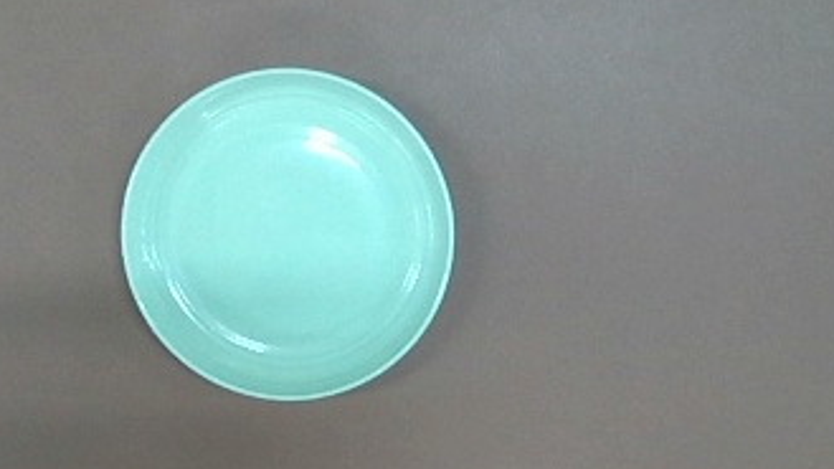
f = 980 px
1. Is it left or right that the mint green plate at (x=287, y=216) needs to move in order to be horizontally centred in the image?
Right
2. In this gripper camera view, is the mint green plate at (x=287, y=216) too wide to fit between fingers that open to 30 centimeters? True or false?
False
